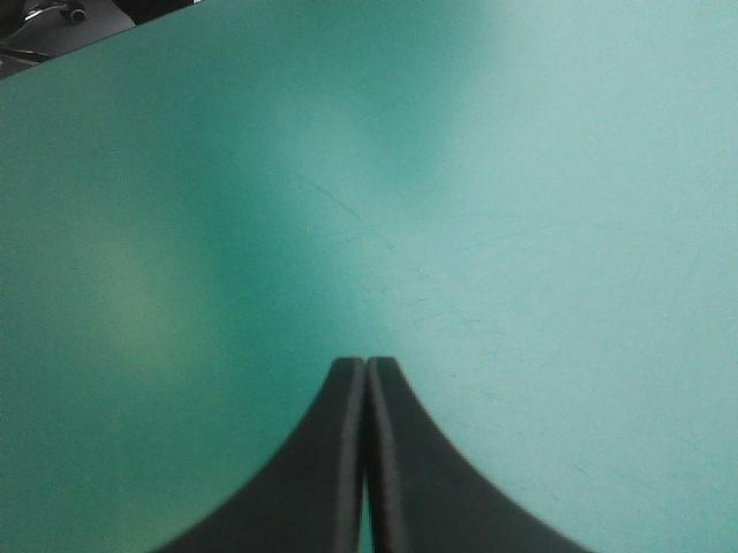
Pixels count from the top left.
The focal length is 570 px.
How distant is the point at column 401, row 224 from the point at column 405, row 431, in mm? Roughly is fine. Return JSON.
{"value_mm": 387}
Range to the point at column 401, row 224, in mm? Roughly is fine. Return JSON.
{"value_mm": 469}
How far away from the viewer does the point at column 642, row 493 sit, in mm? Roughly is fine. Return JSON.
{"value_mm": 371}
